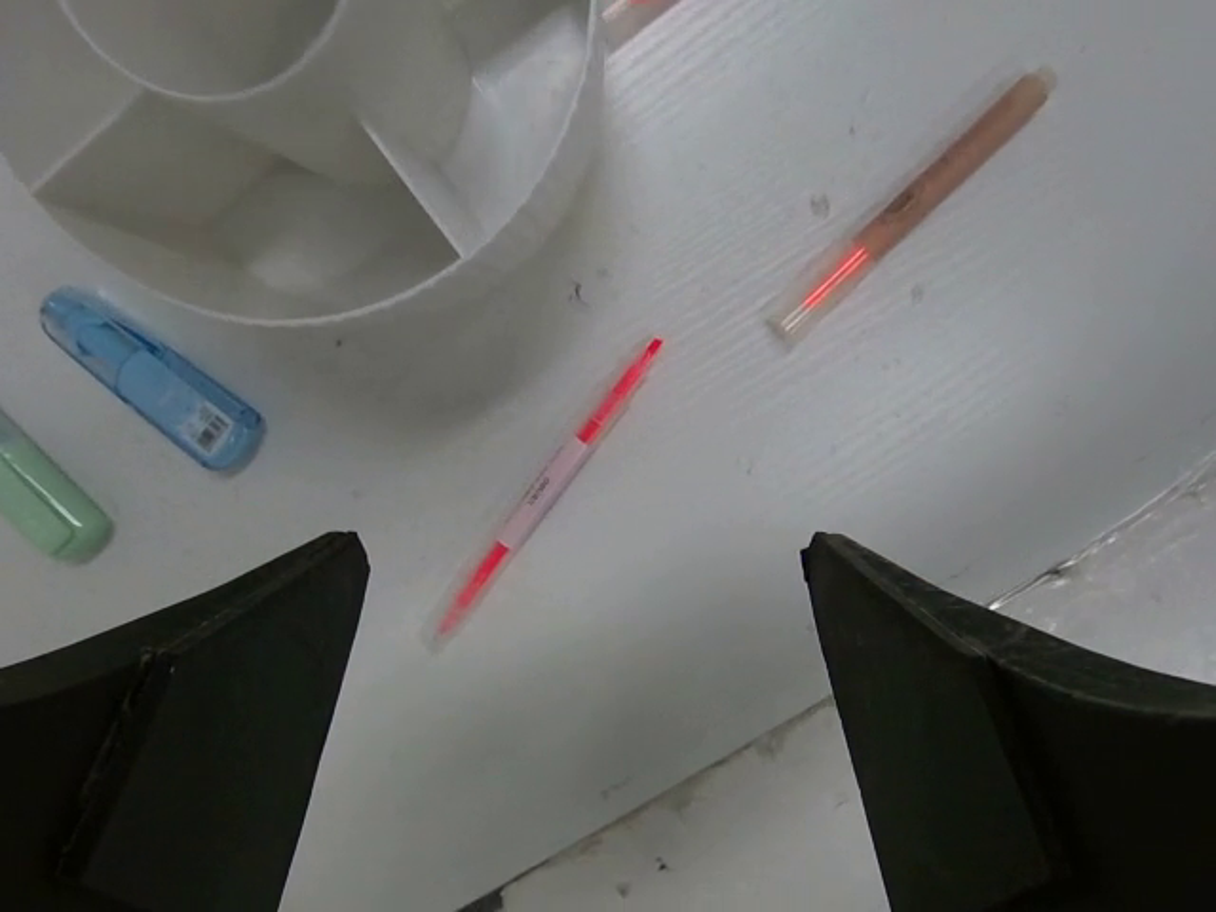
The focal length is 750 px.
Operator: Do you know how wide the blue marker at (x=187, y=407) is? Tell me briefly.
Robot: The width across the blue marker at (x=187, y=407) works out to 23 mm.
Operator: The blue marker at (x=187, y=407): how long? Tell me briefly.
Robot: The maximum extent of the blue marker at (x=187, y=407) is roughly 88 mm.
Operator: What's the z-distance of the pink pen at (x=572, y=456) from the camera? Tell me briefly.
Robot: The range from the camera to the pink pen at (x=572, y=456) is 272 mm.
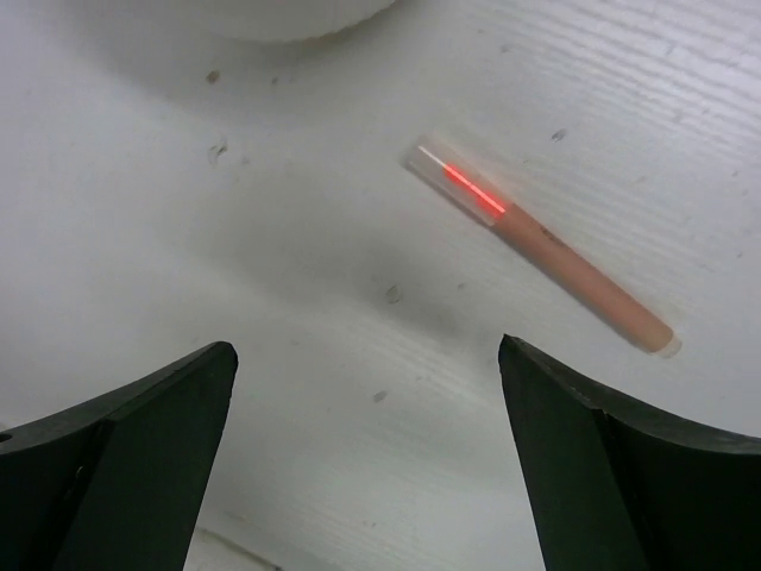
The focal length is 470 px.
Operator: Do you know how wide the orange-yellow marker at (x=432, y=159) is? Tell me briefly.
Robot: The width across the orange-yellow marker at (x=432, y=159) works out to 12 mm.
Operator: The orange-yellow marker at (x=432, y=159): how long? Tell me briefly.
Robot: The maximum extent of the orange-yellow marker at (x=432, y=159) is roughly 125 mm.
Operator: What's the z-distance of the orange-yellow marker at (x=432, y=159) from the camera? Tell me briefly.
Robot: The range from the camera to the orange-yellow marker at (x=432, y=159) is 171 mm.
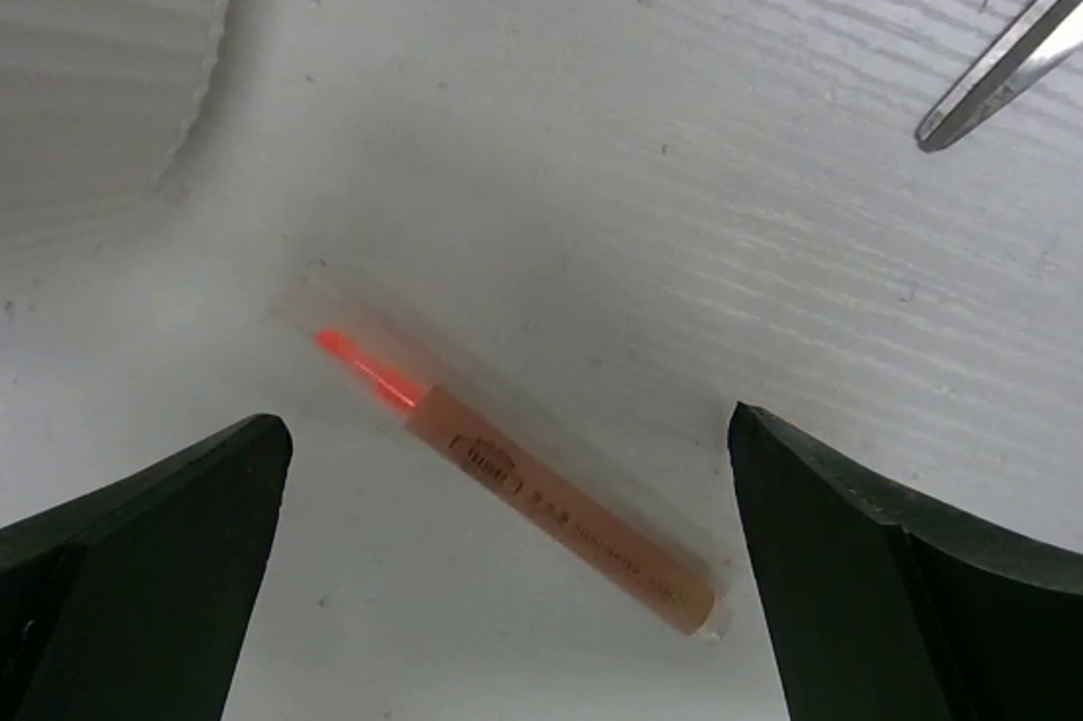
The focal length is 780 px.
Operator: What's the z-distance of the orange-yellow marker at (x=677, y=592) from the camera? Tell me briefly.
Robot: The range from the camera to the orange-yellow marker at (x=677, y=592) is 170 mm.
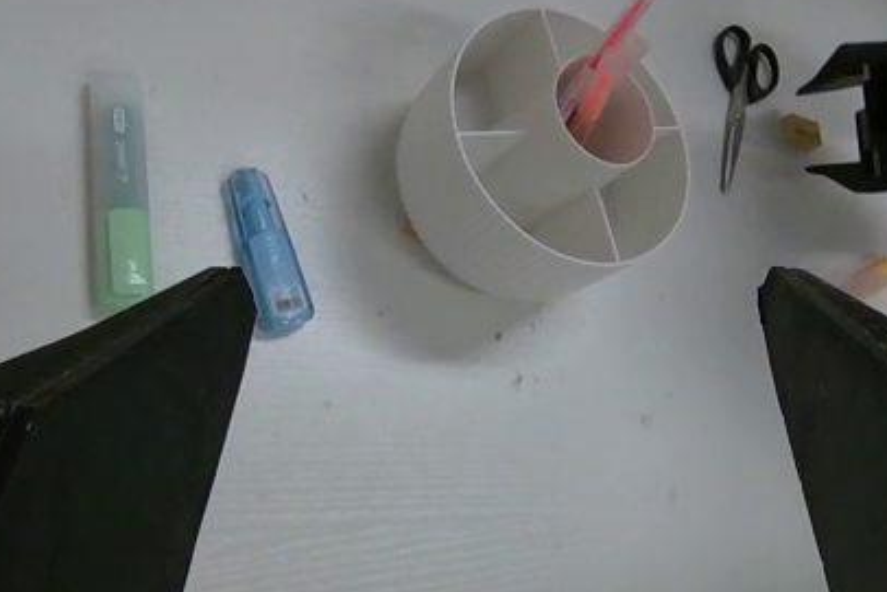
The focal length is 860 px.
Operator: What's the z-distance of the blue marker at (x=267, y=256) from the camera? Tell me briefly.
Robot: The range from the camera to the blue marker at (x=267, y=256) is 414 mm.
